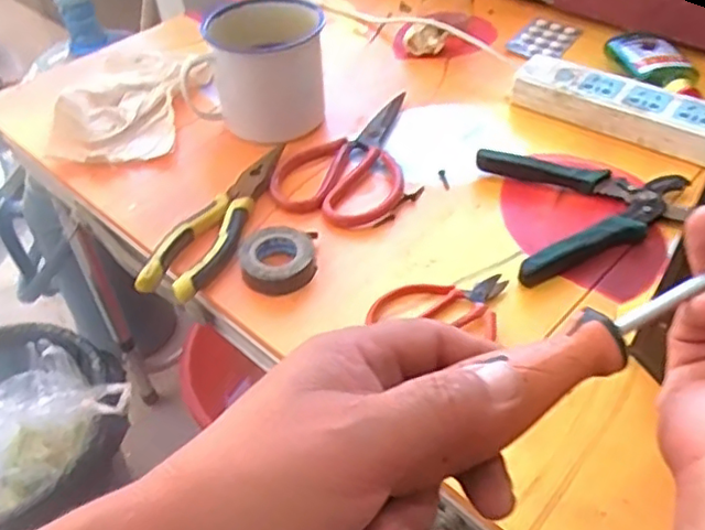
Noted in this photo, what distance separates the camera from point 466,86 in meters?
0.648

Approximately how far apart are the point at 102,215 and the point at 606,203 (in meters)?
0.416

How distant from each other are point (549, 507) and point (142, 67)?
1.817 ft

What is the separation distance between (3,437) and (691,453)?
73.2cm

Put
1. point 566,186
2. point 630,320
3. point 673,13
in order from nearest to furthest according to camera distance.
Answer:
point 630,320 < point 566,186 < point 673,13

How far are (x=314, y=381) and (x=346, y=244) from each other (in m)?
0.293

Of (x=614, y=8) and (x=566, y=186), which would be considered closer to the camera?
(x=566, y=186)

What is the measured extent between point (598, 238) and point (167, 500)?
374mm

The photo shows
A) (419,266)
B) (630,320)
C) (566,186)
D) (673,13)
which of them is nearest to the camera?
(630,320)

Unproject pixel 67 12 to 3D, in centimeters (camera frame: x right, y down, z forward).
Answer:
(-41.0, -36.3, 93.6)

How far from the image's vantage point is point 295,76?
1.839ft

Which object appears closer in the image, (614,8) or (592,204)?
(592,204)

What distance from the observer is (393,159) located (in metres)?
0.564

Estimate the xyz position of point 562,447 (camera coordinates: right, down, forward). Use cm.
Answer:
(11.9, 10.4, 38.3)

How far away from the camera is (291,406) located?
215 millimetres

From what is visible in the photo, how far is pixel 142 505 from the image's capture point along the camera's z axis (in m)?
0.210

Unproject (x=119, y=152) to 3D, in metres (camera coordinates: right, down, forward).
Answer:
(-0.208, -0.100, 0.584)

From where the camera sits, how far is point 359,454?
0.201m

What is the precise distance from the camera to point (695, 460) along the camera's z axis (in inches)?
8.75

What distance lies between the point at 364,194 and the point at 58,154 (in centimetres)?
27.0

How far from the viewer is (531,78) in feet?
1.976

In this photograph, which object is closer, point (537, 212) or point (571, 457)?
point (571, 457)

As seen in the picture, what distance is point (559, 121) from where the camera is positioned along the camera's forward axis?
0.589 meters
